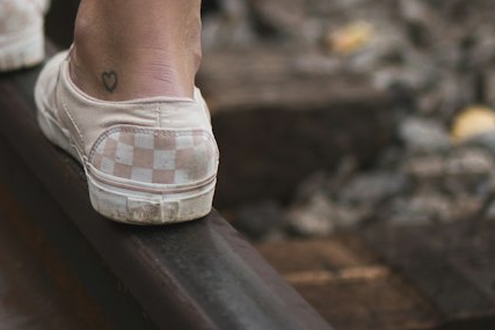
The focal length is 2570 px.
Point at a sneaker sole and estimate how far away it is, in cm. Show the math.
Position in the image: (132, 198)
Endpoints: (37, 122), (195, 220)
Apparent size = √((195 - 37)² + (220 - 122)²) = 186 px
Actual size ≈ 10.7 cm
Depth = focal length × actual size / apparent size = 2570 × 10.7 / 186 = 147.8 cm
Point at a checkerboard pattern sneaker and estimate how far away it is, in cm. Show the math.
Position in the image: (132, 147)
Endpoints: (35, 88), (212, 196)
Apparent size = √((212 - 35)² + (196 - 88)²) = 207 px
Actual size ≈ 11.9 cm
Depth = focal length × actual size / apparent size = 2570 × 11.9 / 207 = 147.7 cm
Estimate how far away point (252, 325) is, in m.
1.344
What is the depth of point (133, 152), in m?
1.469
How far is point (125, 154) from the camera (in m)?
1.471
